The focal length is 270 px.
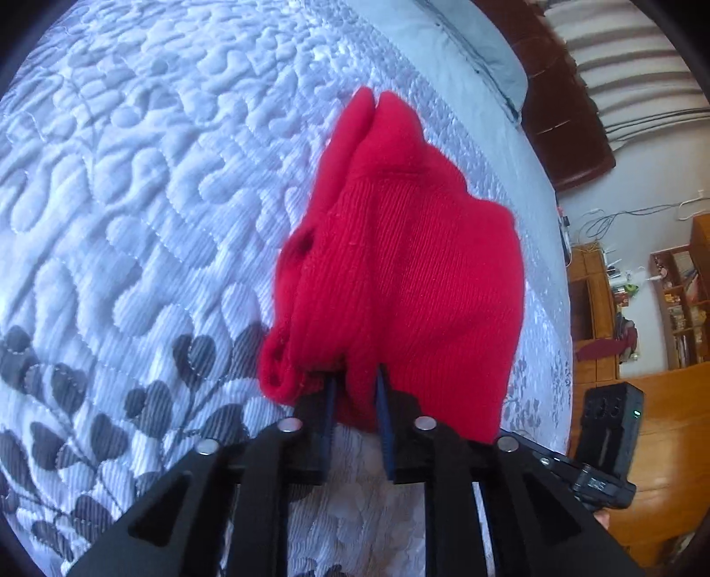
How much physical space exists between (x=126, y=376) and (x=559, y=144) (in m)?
1.92

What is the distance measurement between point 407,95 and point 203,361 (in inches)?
14.22

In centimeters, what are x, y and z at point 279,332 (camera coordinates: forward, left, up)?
(10.8, 3.0, -1.2)

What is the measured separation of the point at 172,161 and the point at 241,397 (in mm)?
107

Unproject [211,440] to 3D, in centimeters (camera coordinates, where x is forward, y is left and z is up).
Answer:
(6.8, 4.4, -4.2)

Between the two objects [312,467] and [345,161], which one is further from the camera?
[345,161]

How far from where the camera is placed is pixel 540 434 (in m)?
0.38

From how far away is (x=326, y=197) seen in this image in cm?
13.0

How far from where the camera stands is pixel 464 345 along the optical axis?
0.13m

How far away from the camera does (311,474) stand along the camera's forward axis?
6.5 cm

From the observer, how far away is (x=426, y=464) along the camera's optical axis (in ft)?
0.21

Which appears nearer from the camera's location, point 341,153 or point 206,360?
point 206,360

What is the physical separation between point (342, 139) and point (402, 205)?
0.06m

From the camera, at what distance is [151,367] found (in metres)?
0.07

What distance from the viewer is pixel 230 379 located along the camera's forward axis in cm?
9.7

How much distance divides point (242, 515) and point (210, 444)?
0.03 metres

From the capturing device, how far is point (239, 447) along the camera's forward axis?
72 mm

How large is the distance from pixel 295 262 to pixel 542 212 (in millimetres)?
976

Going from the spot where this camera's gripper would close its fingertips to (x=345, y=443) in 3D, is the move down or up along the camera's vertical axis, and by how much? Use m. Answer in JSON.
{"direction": "down", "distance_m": 0.039}

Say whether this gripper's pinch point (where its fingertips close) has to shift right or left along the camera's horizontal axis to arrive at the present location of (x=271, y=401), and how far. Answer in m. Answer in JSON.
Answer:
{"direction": "left", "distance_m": 0.035}

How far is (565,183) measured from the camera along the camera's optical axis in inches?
49.60

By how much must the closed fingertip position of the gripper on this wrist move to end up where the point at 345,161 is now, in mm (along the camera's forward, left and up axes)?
(8, 4, 113)

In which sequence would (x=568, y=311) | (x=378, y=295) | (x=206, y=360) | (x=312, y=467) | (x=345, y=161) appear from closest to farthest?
(x=312, y=467) → (x=206, y=360) → (x=378, y=295) → (x=345, y=161) → (x=568, y=311)

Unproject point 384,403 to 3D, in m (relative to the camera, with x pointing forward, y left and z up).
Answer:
(0.091, -0.011, -0.036)

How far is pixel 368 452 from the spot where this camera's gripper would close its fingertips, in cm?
5.2

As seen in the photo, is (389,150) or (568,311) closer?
(389,150)

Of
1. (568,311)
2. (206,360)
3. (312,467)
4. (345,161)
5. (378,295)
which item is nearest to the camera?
(312,467)
